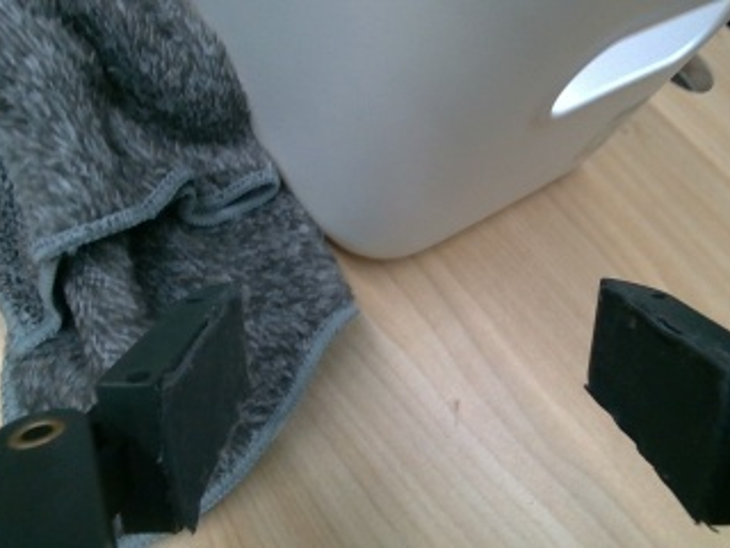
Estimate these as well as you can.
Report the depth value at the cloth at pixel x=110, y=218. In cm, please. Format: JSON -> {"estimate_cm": 15.2}
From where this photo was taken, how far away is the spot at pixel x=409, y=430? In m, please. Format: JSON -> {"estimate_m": 0.186}
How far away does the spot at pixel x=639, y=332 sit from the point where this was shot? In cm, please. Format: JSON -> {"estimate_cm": 8.1}
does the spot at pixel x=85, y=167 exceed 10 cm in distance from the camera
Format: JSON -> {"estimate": true}
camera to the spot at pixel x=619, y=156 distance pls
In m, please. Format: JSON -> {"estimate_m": 0.278}
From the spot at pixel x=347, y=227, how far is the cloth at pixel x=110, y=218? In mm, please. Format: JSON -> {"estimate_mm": 78}
